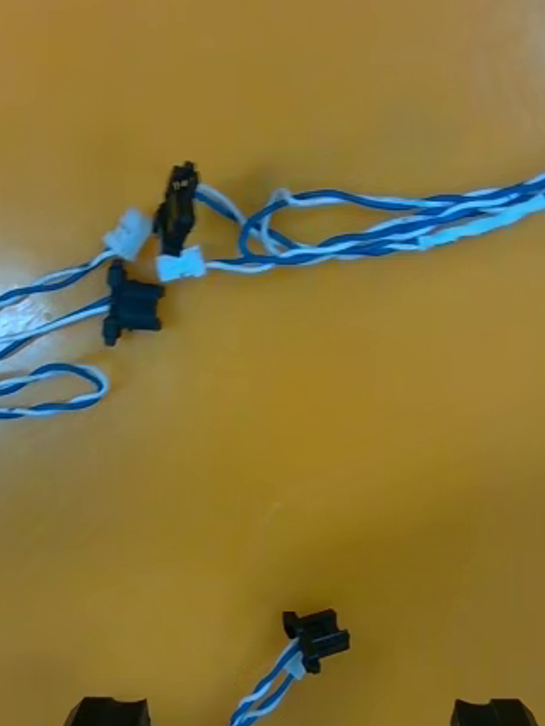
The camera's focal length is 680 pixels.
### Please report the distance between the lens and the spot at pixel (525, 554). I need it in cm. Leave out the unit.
12.9

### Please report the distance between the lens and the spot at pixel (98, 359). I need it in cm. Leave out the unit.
13.0

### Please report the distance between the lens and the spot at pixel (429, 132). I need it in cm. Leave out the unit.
11.9

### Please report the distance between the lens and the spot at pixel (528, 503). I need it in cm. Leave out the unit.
12.8

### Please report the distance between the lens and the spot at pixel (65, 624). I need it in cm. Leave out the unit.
13.9

